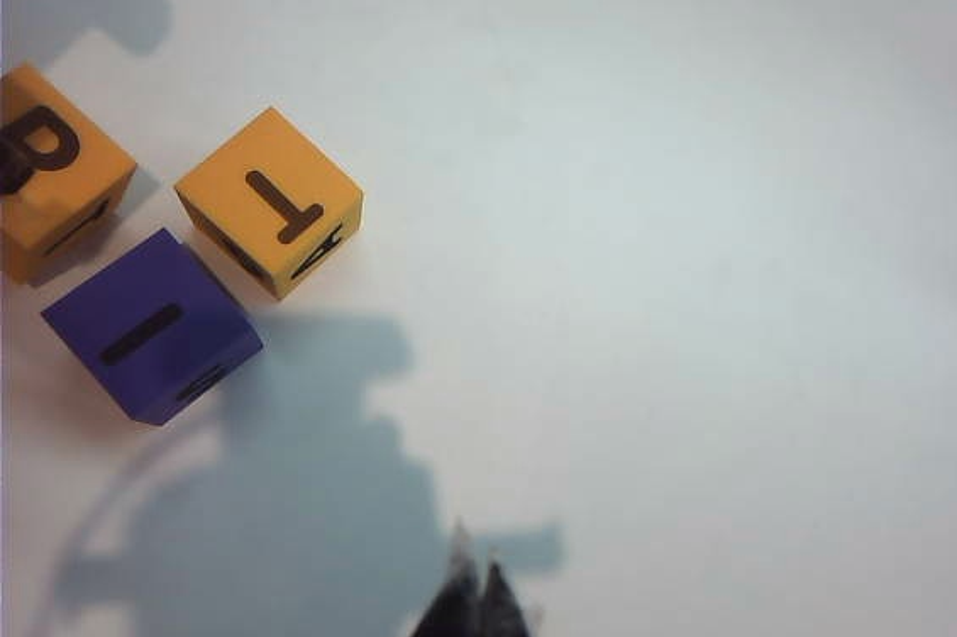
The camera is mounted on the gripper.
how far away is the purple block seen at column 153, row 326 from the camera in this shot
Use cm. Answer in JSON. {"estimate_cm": 28}
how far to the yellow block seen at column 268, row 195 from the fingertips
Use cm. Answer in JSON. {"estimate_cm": 24}
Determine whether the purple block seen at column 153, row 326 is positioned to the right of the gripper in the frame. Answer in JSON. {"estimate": false}
